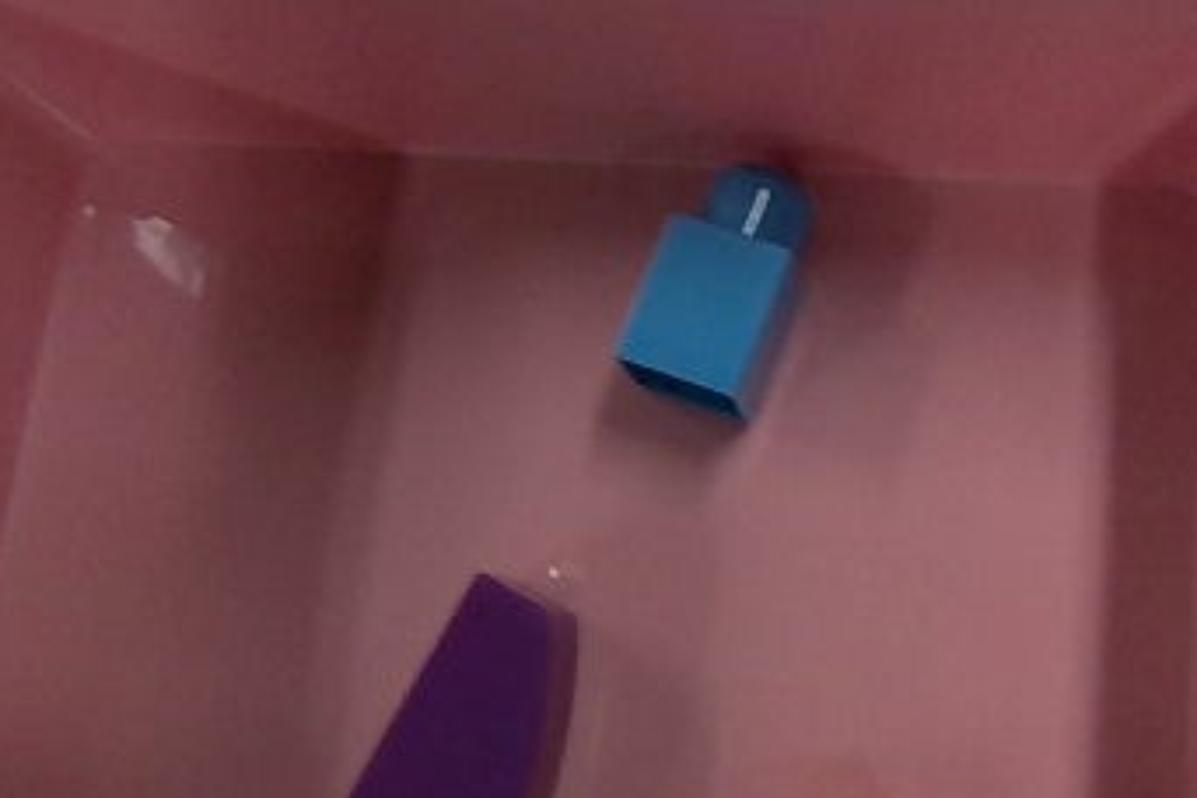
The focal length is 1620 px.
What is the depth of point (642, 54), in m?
0.362
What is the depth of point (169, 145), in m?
0.440
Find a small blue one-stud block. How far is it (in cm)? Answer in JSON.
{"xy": [712, 309], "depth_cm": 37.7}
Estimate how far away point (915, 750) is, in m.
0.377
